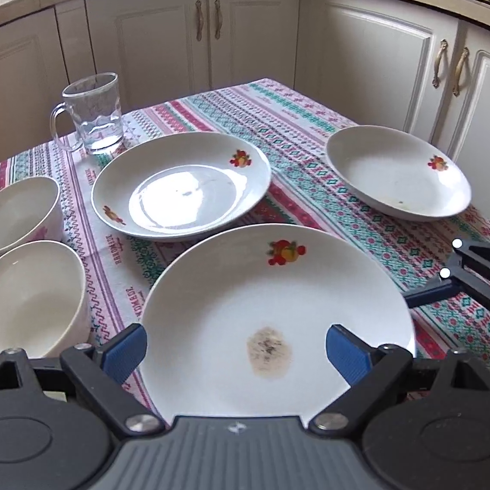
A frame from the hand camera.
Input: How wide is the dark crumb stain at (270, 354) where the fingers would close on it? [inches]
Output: The breadth of the dark crumb stain at (270, 354) is about 1.2 inches.
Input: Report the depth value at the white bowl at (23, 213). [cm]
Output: The white bowl at (23, 213) sits 29.2 centimetres from the camera.
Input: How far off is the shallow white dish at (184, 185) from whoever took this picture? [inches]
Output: The shallow white dish at (184, 185) has a depth from the camera of 13.5 inches.
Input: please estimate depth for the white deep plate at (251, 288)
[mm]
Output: The camera is separated from the white deep plate at (251, 288) by 248 millimetres.
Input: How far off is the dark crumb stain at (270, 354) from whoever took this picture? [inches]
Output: The camera sees the dark crumb stain at (270, 354) at a depth of 8.4 inches.
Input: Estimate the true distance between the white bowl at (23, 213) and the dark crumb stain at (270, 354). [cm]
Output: The direct distance between the white bowl at (23, 213) and the dark crumb stain at (270, 354) works out to 29.0 centimetres.
